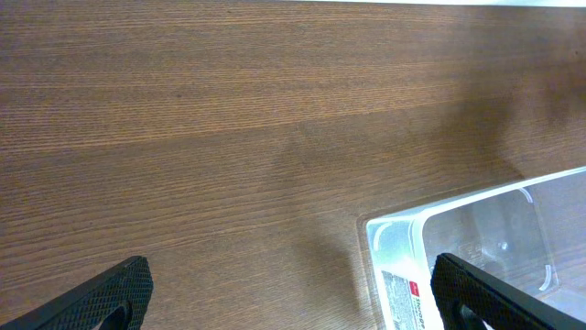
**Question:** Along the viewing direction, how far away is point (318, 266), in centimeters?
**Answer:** Around 31.7 centimeters

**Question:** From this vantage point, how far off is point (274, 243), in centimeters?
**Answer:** Around 30.6 centimeters

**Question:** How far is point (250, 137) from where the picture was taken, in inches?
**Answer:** Around 12.4 inches

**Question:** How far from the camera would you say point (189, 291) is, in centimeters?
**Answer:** Around 27.4 centimeters

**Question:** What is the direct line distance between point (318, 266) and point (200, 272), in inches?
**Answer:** Around 4.7 inches

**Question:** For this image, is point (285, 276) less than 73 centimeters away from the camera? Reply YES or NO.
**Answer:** YES

